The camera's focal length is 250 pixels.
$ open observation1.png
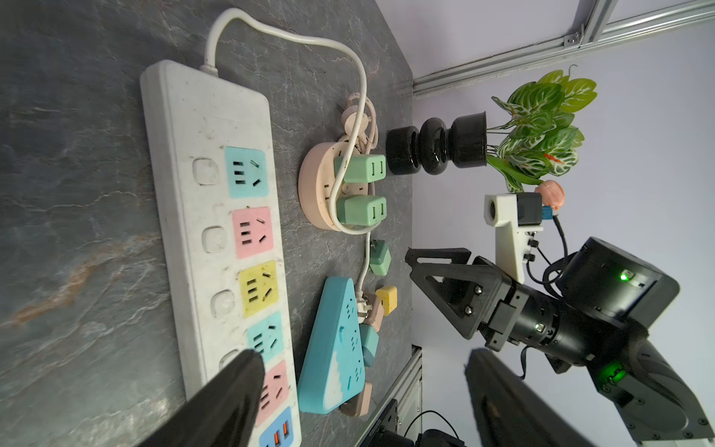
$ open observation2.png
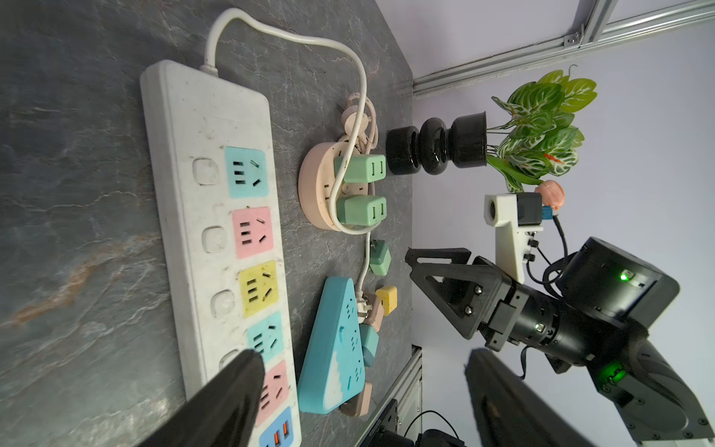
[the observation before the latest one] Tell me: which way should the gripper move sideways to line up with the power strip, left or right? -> left
